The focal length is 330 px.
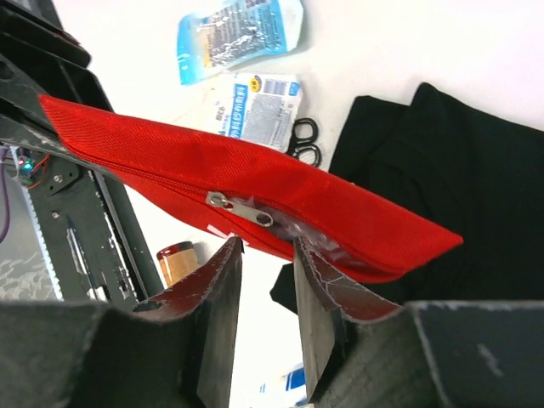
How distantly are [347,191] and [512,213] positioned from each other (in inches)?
9.46

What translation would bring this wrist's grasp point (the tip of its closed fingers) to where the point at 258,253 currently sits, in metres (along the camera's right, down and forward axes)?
(-0.014, 0.041, 0.243)

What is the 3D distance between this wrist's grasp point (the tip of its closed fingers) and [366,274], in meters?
0.051

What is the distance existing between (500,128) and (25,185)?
2.040 feet

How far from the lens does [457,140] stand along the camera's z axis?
0.315 metres

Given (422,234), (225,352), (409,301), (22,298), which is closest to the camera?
(225,352)

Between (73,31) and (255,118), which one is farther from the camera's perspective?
(73,31)

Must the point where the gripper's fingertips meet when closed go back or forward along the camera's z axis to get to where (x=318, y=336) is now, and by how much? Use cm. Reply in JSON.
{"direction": "back", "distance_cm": 7.6}

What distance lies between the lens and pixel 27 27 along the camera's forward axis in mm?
172

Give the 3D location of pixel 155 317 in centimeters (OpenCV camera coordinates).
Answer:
(-2.2, 2.2, 6.4)

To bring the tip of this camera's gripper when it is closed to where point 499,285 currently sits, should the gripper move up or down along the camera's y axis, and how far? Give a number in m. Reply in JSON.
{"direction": "down", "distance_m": 0.055}

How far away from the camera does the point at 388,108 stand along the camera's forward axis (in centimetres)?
35.0

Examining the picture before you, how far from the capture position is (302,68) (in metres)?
0.396

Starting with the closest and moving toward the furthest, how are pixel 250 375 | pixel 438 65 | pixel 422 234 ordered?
pixel 422 234, pixel 438 65, pixel 250 375

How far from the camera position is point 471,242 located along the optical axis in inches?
11.97

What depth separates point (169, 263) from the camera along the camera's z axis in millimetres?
380

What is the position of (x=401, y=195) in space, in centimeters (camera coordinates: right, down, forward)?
(12.6, -1.0, 32.1)

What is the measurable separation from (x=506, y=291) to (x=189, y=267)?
1.042 feet

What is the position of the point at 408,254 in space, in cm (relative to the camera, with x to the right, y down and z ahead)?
(6.4, 2.3, 15.4)

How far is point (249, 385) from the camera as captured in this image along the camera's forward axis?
384 mm

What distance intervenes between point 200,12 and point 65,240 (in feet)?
1.214

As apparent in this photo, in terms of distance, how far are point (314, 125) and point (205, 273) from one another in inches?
12.37

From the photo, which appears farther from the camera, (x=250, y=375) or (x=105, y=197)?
(x=105, y=197)

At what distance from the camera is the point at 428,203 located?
1.042ft

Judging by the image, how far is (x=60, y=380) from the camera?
29mm

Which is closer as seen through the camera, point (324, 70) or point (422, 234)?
point (422, 234)

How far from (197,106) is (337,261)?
344 millimetres
